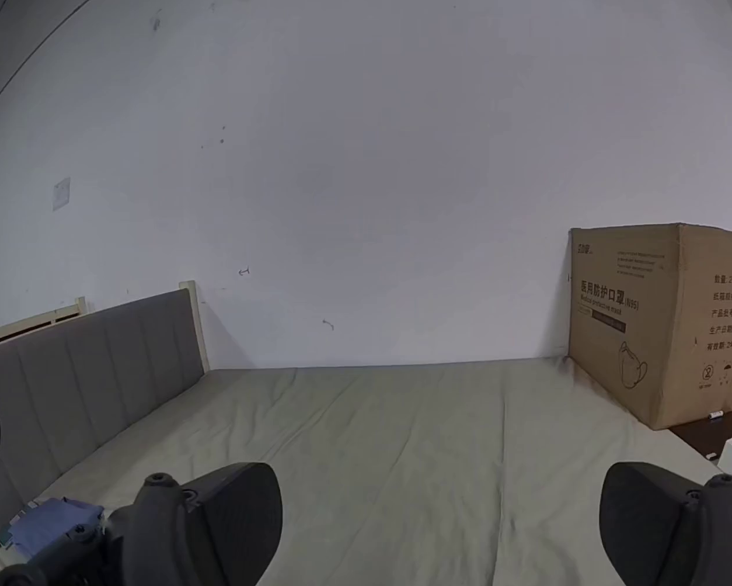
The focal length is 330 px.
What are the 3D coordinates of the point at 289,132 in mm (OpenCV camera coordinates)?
(-315, -610, 1180)

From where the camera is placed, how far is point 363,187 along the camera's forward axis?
1.16 metres

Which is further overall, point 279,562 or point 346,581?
point 279,562

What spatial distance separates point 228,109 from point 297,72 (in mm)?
323

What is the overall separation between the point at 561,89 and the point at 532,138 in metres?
0.27

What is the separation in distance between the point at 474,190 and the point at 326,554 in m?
1.12

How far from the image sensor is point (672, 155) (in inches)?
34.60

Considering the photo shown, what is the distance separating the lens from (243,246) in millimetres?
1270

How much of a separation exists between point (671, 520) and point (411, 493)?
22.56 inches

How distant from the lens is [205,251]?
4.266 ft

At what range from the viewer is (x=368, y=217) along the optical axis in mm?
1176

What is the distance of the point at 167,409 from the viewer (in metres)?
0.96

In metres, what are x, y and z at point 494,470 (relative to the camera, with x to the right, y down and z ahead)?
(0.235, 0.343, 0.541)

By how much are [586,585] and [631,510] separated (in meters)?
0.42

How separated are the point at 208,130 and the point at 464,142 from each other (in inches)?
41.23

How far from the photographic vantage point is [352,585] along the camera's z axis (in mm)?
337

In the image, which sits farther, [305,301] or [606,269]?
[305,301]

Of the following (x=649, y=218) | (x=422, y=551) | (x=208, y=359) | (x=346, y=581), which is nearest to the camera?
(x=346, y=581)

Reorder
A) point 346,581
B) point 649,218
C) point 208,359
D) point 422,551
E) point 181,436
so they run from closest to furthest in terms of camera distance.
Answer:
point 346,581
point 422,551
point 181,436
point 649,218
point 208,359

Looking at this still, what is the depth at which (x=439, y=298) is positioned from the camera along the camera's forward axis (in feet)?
3.84

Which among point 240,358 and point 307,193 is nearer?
point 307,193

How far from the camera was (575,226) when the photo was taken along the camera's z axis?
103.9cm

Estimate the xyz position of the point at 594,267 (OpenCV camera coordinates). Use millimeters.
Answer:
(720, -96, 882)
